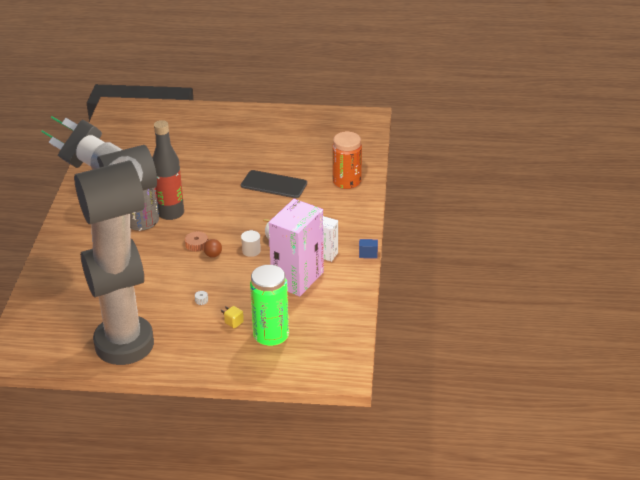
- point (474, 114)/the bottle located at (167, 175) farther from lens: Point (474, 114)
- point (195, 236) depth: 2.5 m
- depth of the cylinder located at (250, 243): 2.4 m
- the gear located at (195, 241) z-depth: 2.4 m
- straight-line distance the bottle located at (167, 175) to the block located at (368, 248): 0.5 m
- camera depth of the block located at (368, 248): 2.4 m
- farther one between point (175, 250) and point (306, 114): Point (306, 114)
